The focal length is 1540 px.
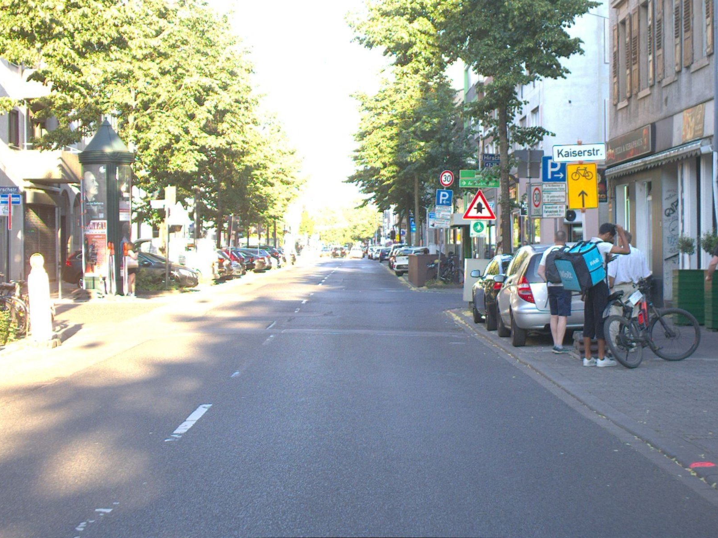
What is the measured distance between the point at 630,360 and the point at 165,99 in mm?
34201

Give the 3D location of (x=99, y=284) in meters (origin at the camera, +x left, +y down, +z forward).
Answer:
(7.42, 0.44, 43.91)

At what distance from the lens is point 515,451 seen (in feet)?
38.0

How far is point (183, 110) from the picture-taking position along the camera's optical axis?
50.5 metres

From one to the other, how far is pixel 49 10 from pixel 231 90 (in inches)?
994

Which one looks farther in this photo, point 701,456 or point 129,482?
point 701,456

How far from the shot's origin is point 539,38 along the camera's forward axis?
32.3 m

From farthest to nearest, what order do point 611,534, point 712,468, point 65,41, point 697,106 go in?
point 697,106 > point 65,41 > point 712,468 > point 611,534

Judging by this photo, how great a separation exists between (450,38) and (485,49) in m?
0.82

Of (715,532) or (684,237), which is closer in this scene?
(715,532)

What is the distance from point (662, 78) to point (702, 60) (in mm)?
5277

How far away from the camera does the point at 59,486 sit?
9.84 meters

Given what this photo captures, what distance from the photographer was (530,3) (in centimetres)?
3118

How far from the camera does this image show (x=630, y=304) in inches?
759

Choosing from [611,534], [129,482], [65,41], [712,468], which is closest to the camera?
[611,534]

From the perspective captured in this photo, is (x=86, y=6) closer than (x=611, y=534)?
No

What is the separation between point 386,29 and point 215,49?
18544 mm

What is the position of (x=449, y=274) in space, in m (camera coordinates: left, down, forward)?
(-3.37, 0.21, 57.20)

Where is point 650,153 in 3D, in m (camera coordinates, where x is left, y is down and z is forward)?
(-6.83, -2.70, 35.96)

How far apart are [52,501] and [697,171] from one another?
24.6 m

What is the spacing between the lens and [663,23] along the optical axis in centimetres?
3658

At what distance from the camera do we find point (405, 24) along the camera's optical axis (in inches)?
1250

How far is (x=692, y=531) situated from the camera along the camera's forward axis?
27.5ft
